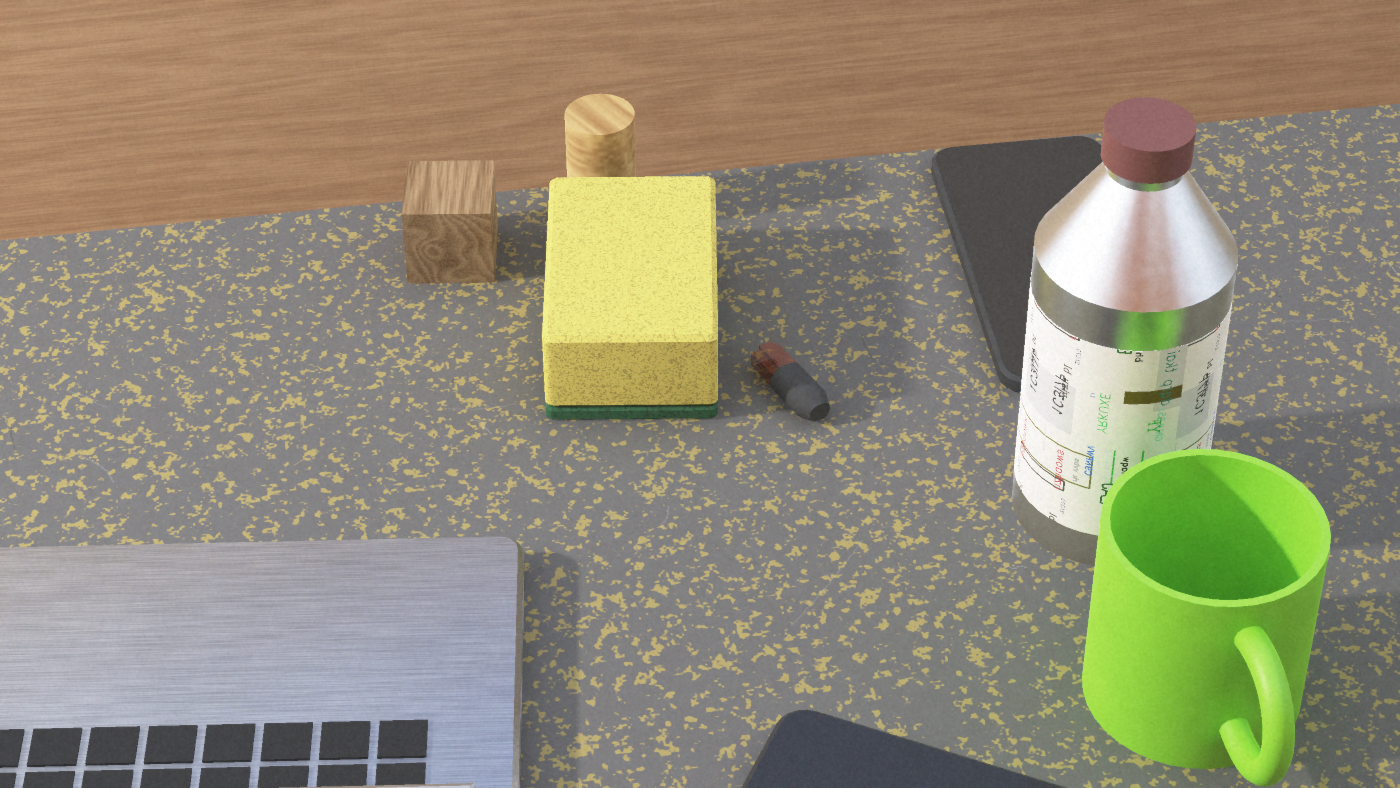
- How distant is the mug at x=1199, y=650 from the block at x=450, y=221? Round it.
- Around 0.36 m.
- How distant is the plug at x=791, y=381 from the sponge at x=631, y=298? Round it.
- Around 0.07 m.
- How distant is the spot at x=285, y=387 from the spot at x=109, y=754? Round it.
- Around 0.20 m.
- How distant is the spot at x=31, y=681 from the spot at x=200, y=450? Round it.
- Around 0.13 m.
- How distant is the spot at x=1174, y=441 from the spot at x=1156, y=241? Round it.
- Around 0.08 m.
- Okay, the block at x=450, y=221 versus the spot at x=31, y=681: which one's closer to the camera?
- The spot at x=31, y=681.
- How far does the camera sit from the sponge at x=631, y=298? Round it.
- Around 1.12 m.
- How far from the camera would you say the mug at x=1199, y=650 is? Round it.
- Around 0.97 m.
